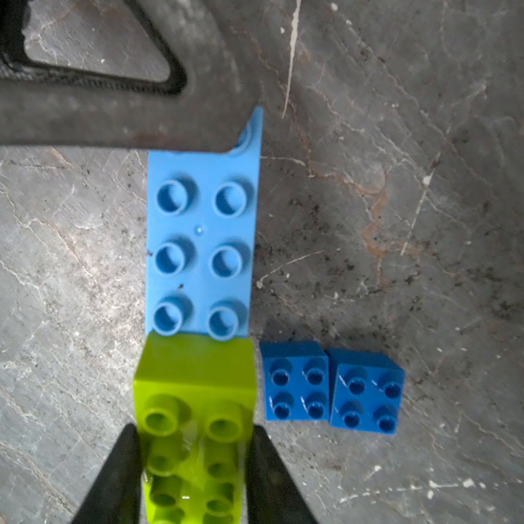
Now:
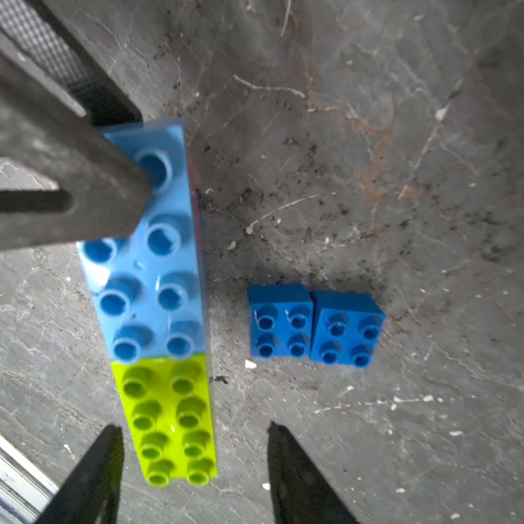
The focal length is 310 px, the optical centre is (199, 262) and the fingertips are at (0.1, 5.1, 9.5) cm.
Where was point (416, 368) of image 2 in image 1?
[447, 443]
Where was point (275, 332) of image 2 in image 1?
[291, 390]
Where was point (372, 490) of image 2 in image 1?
out of view
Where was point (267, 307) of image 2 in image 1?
[281, 360]
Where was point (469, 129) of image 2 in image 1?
[455, 192]
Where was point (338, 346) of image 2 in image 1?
[359, 407]
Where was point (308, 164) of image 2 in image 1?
[312, 222]
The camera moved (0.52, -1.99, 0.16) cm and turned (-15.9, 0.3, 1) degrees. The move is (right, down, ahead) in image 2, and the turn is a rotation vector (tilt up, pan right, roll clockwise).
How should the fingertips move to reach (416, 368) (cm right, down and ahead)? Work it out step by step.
Match in image 1: (447, 443)
Lens distortion: small, but non-square pixels can throw off triangulation
Estimated depth ≈ 18.7 cm
Right of the camera ≈ 13.1 cm
Down from the camera ≈ 6.0 cm
Offset = (right, down, depth) - fingertips = (13.1, 6.0, 18.7) - (0.1, 5.1, 9.5) = (13.0, 0.9, 9.2) cm
Between the fingers? no
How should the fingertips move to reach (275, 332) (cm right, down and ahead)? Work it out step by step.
Match in image 1: (291, 390)
Lens distortion: small, but non-square pixels can throw off triangulation
Estimated depth ≈ 16.3 cm
Right of the camera ≈ 4.0 cm
Down from the camera ≈ 3.4 cm
Offset = (right, down, depth) - fingertips = (4.0, 3.4, 16.3) - (0.1, 5.1, 9.5) = (3.9, -1.7, 6.8) cm
Between the fingers? no
